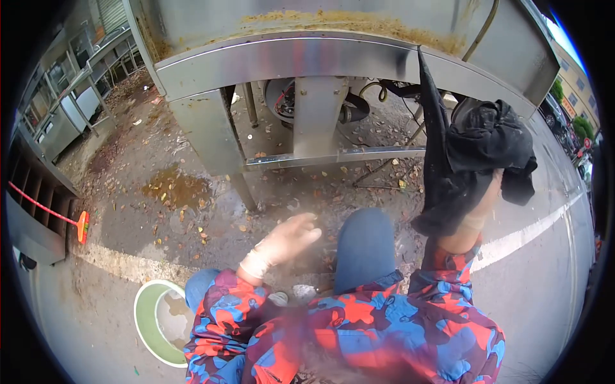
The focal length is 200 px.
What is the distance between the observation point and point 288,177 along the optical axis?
1045 mm

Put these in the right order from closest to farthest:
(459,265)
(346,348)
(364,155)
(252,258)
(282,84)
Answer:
(346,348)
(459,265)
(252,258)
(282,84)
(364,155)

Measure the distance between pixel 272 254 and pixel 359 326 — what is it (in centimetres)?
18.9

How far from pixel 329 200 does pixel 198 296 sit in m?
0.78

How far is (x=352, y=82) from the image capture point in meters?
1.28

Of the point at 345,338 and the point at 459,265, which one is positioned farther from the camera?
the point at 459,265

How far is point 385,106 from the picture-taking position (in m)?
1.35

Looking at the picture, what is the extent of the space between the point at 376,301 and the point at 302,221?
20.6 cm

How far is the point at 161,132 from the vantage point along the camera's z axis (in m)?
1.20

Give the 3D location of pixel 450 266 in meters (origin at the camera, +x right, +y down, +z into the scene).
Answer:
(0.221, 0.118, 0.226)

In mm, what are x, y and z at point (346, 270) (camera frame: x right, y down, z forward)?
(105, 217, 493)

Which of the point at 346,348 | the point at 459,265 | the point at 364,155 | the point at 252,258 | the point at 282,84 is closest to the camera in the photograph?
the point at 346,348

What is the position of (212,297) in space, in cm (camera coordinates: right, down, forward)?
(-16.8, 19.1, 28.1)

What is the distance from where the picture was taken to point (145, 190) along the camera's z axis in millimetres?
960

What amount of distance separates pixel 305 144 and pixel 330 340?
1.512ft

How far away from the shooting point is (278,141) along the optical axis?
46.71 inches

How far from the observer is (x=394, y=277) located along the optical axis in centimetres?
43.1

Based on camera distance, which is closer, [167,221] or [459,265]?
[459,265]

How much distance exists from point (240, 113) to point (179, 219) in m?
0.84

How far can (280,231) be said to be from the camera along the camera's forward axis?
35.4cm

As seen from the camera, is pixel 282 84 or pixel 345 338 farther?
pixel 282 84

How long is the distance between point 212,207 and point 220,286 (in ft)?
2.43

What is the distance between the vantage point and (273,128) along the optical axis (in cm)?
120.2
